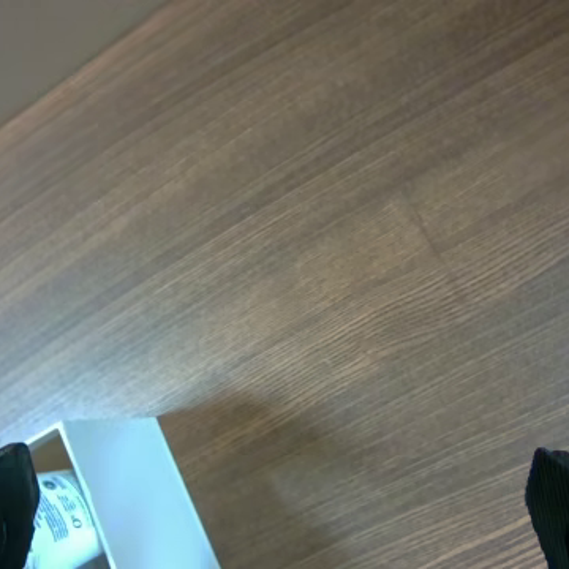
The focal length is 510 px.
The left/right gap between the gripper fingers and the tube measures 12.0 cm left.
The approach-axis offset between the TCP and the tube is 10.9 cm.
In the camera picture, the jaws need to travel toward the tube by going down.
